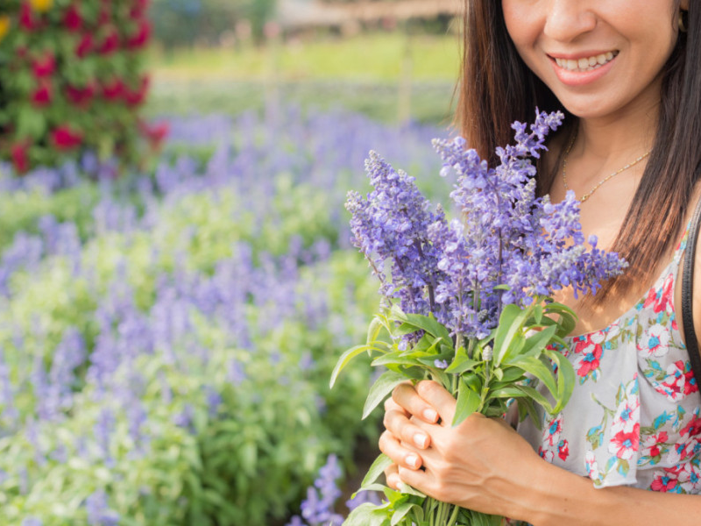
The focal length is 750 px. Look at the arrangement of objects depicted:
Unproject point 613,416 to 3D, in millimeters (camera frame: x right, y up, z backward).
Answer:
(427, -249, -1210)

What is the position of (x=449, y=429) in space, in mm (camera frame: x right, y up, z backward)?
(158, -263, -1188)

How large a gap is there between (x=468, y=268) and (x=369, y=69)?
13763 mm

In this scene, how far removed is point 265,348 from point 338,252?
143 cm

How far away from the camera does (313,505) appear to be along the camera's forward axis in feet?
6.55

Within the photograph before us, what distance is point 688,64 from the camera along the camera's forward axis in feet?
4.18

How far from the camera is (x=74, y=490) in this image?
2.44 m

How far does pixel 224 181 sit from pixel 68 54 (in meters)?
1.83

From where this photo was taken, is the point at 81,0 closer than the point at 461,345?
No

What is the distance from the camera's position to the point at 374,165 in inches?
44.4

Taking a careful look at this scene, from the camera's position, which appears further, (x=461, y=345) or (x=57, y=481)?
(x=57, y=481)

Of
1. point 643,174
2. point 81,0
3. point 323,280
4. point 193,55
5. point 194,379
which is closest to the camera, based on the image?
point 643,174

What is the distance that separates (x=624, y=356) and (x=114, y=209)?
432 cm

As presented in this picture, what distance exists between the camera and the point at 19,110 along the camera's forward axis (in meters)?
6.12

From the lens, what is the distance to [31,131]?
6094 mm

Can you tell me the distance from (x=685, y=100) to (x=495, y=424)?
2.10 feet

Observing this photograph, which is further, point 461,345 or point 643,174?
point 643,174

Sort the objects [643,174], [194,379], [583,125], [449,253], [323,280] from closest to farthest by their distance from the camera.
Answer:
[449,253]
[643,174]
[583,125]
[194,379]
[323,280]

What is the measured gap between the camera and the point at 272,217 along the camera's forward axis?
4840 mm

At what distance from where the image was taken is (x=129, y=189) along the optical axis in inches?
247

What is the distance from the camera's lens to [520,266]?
103cm

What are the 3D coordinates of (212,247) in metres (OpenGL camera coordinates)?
(-0.80, 0.09, -4.39)

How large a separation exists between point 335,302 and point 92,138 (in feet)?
11.9
